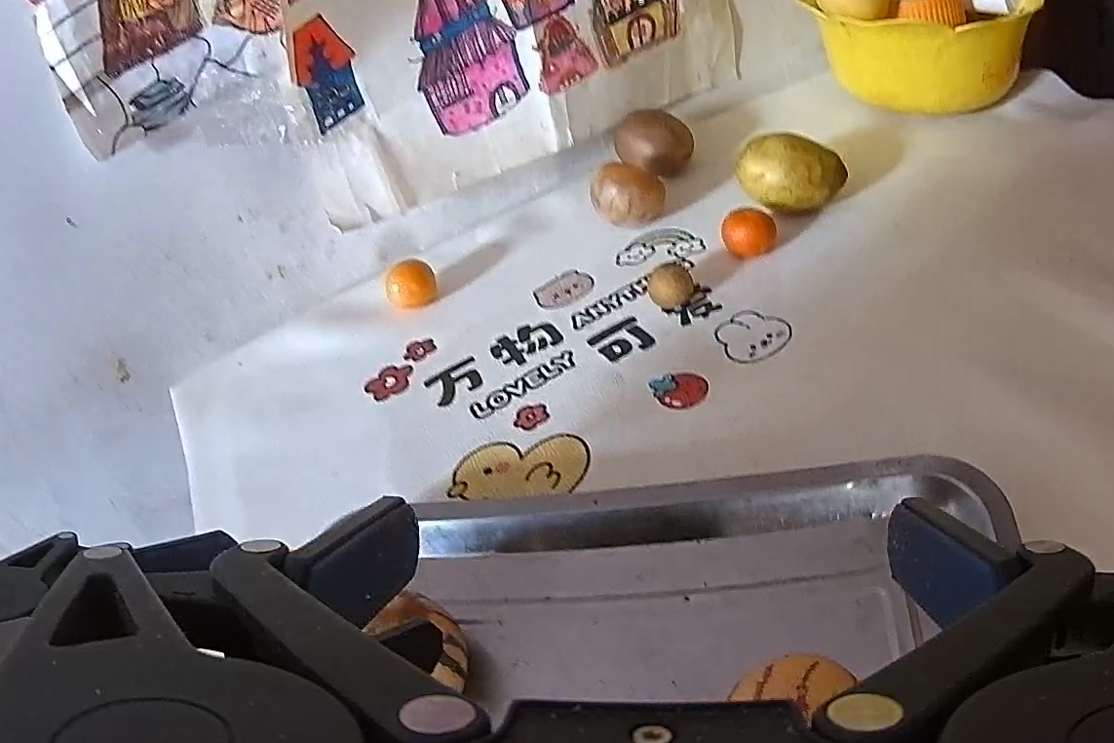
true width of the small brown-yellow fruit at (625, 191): 5cm
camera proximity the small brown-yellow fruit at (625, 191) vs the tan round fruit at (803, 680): The tan round fruit
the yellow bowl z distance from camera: 51cm
